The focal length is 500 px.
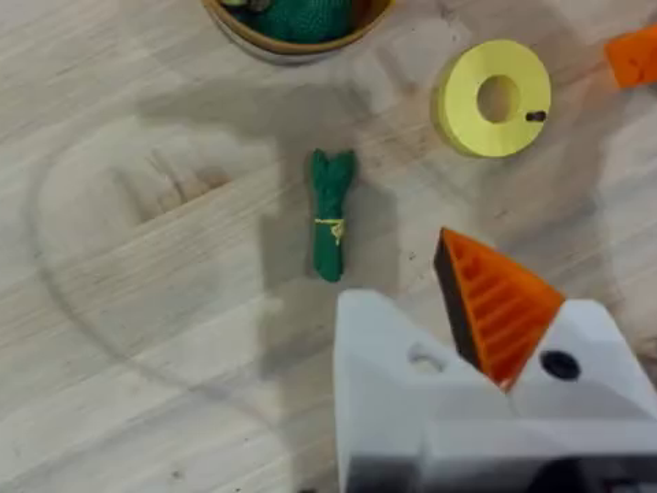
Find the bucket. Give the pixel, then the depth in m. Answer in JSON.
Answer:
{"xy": [290, 21], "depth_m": 0.346}

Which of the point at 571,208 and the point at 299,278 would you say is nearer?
the point at 299,278

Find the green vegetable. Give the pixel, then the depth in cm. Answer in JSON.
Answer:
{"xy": [330, 217], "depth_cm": 38.7}

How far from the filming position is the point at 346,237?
410 mm

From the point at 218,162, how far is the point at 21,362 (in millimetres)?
213

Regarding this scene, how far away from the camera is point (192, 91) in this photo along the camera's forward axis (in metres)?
0.385

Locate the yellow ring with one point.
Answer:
(493,100)

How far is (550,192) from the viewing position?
1.439ft

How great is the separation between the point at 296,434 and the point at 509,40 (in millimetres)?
370

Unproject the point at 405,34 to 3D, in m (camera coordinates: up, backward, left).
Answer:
(0.172, -0.410, -0.063)

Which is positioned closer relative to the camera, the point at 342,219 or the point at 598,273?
the point at 342,219

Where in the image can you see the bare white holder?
[394,358]

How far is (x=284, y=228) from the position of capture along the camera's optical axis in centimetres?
40.1

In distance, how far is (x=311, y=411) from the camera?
41.2cm

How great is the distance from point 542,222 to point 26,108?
0.425m

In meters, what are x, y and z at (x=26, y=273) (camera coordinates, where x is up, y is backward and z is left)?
(-0.020, -0.370, 0.228)

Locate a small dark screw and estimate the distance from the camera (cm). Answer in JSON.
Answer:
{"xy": [538, 117], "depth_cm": 41.5}

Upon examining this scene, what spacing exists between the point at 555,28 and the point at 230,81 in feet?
0.914

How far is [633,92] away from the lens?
1.467 feet

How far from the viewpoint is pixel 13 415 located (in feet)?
1.218

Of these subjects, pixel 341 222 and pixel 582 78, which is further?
pixel 582 78

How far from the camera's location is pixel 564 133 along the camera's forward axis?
43.8 centimetres
